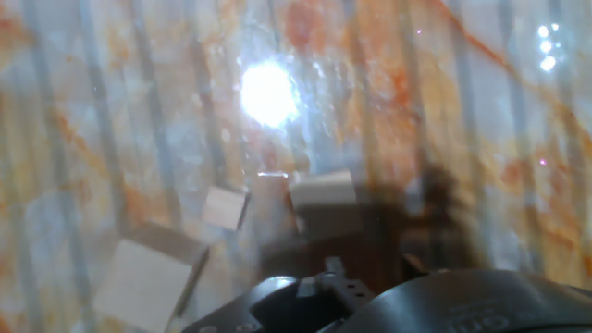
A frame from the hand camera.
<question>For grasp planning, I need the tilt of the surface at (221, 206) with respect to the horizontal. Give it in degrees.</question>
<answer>1</answer>
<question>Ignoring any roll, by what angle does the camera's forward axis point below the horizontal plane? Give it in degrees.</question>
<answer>87</answer>
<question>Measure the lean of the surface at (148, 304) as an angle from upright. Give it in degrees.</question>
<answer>89</answer>
